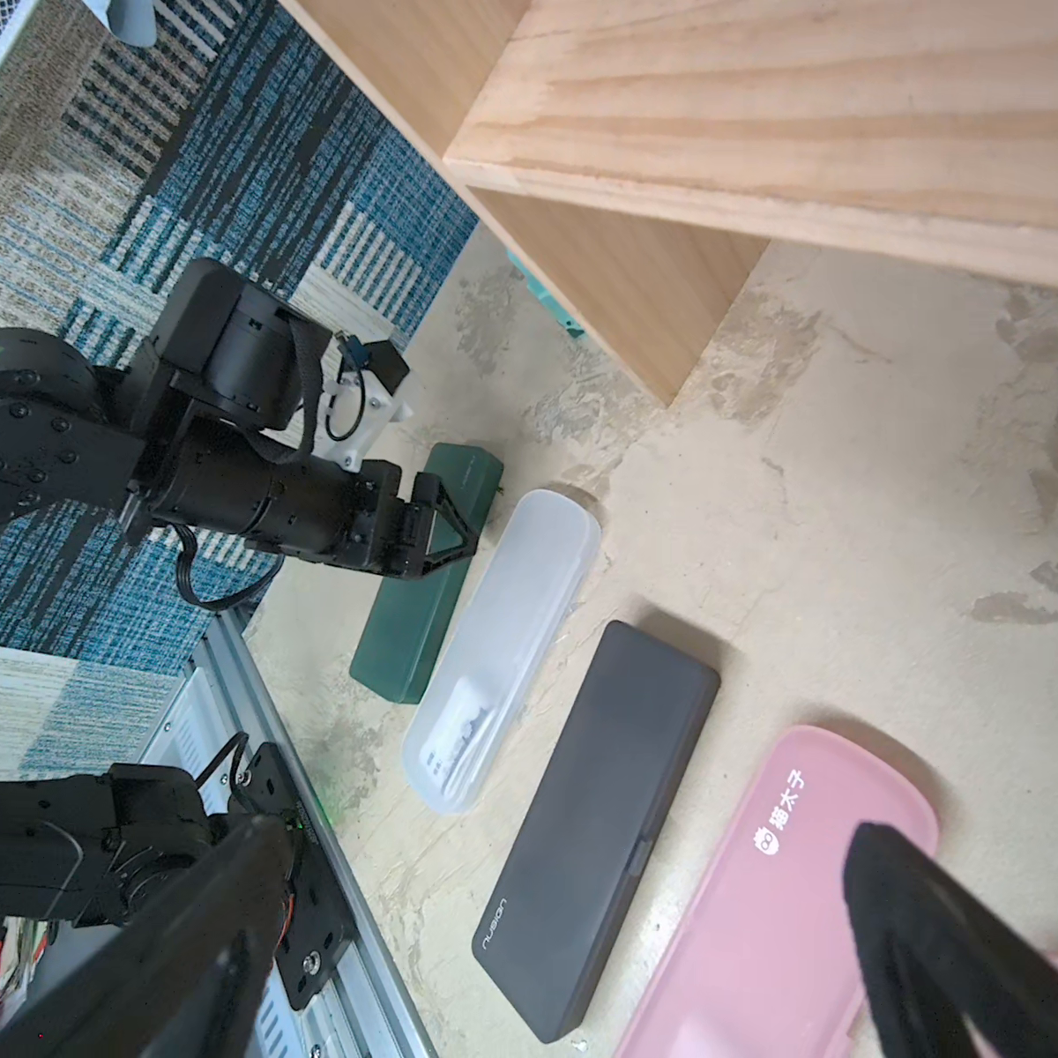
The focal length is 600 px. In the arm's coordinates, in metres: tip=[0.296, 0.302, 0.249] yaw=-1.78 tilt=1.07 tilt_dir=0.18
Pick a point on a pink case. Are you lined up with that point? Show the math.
Pink case: at (753, 989)
Going straight down, the gripper lands at: (859, 865)
Gap right in the picture ≈ -0.050 m
Gap up in the picture ≈ -0.045 m
Picture right, in the arm's axes = (cos(yaw), sin(yaw)) = (cos(-1.78), sin(-1.78)) = (-0.208, -0.978)
Picture up, in the arm's axes = (-sin(yaw), cos(yaw)) = (0.978, -0.208)
Move = gap right × picture right + gap up × picture up = -0.050 × (-0.208, -0.978) + (-0.045) × (0.978, -0.208) = (-0.034, 0.058) m
New position = tip + move = (0.296, 0.302) + (-0.034, 0.058) = (0.262, 0.360) m
Length of the move = √((-0.034)² + 0.058²) = 0.067 m
Lined up (within 0.02 m)? 0.067 ≥ 0.02, so no
